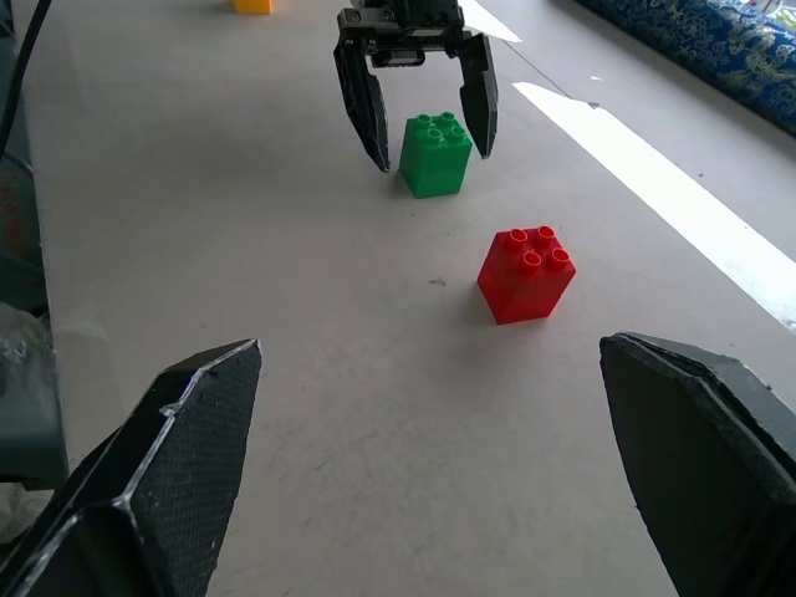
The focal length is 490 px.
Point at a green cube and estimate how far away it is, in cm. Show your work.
Location: (435, 154)
Edges: (429, 195), (442, 114)
Apparent size = √((442 - 429)² + (195 - 114)²) = 82 px
Real size ≈ 4.4 cm
Depth = focal length · real size / apparent size = 490 · 4.4 / 82 = 26.3 cm
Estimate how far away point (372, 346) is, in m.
0.215
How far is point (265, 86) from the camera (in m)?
0.330
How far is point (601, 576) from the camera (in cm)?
16.8
